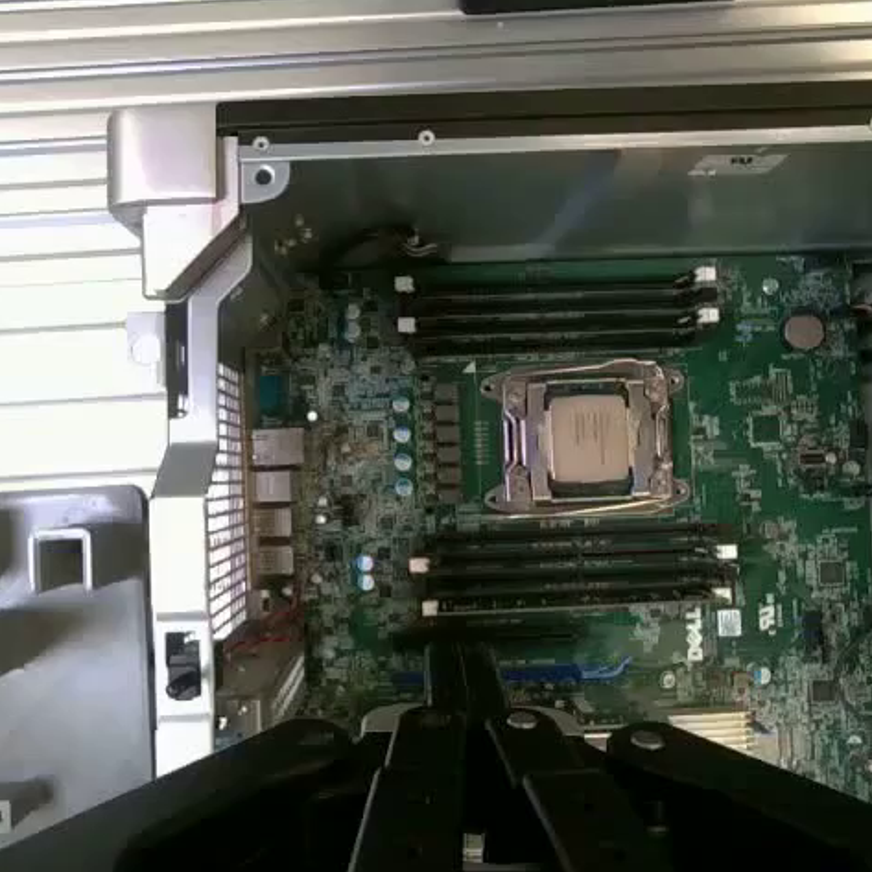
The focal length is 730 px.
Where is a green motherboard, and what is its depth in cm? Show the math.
Position in the image: (393, 408)
Edges: (288, 541), (868, 526)
Apparent size = √((868 - 288)² + (541 - 526)²) = 580 px
Real size ≈ 28.8 cm
Depth = focal length × real size / apparent size = 730 × 28.8 / 580 = 36.2 cm
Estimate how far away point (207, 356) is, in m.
0.231
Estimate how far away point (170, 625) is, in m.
0.211
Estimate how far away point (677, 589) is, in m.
0.352
